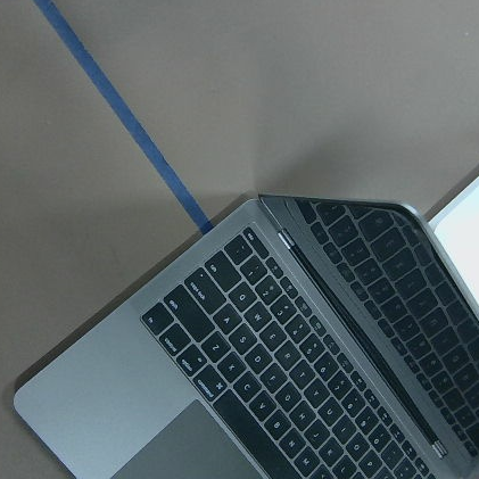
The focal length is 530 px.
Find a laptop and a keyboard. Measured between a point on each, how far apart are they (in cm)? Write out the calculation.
Laptop: pixel (311, 343), depth ≈ 40.3 cm
Keyboard: pixel (237, 328), depth ≈ 38.4 cm
Gap across the image ≈ 5.8 cm
Depth gap = 40.3 − 38.4 = 1.9 cm
Distance = √(gap across the image² + depth gap²) = √(5.8² + 1.9²) = 6.1 cm
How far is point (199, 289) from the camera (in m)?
0.38
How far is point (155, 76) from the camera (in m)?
0.38
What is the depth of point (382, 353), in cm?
42.2
